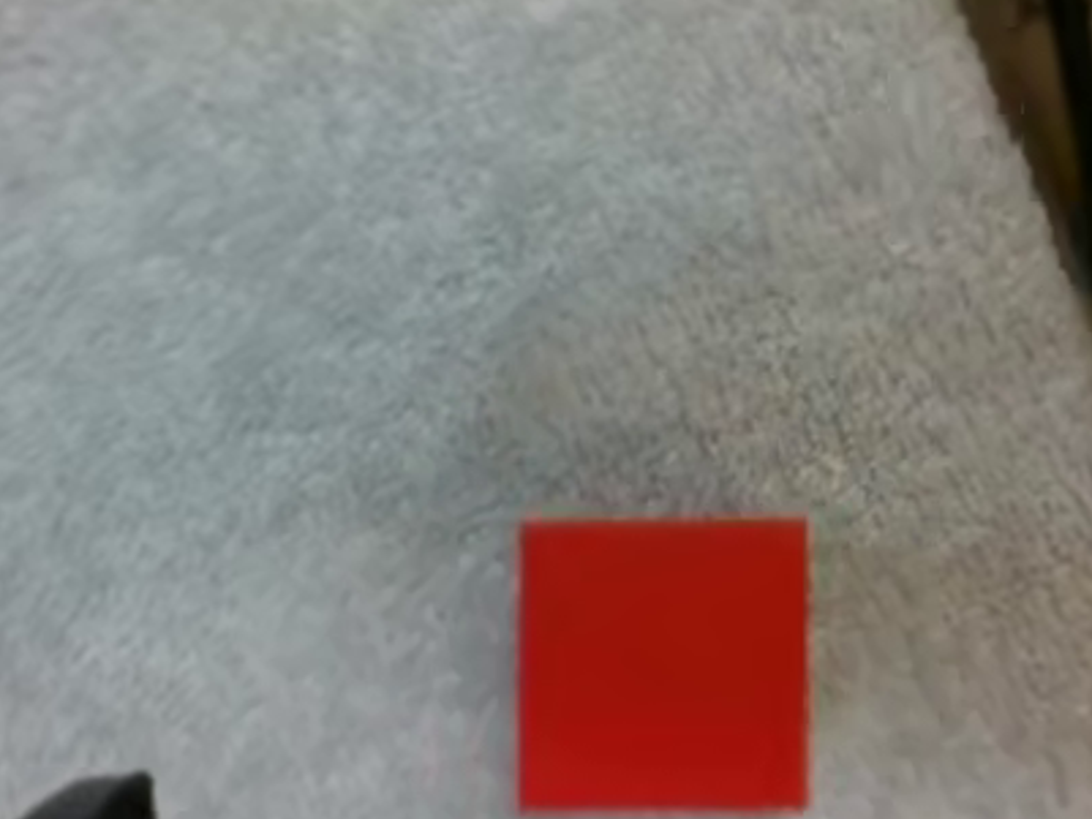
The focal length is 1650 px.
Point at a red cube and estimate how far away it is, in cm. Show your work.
Position in the image: (665, 665)
Edge pixels: (518, 665), (810, 665)
Span in the image = 810 - 518 = 292 px
Real span: about 3.9 cm
Distance from the camera = focal length * real span / span in the image = 1650 * 3.9 / 292 = 22.0 cm
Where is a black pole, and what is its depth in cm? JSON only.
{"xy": [1077, 82], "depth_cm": 92.6}
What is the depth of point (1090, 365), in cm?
26.6
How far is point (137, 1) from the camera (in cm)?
27.0
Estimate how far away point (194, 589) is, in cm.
26.2
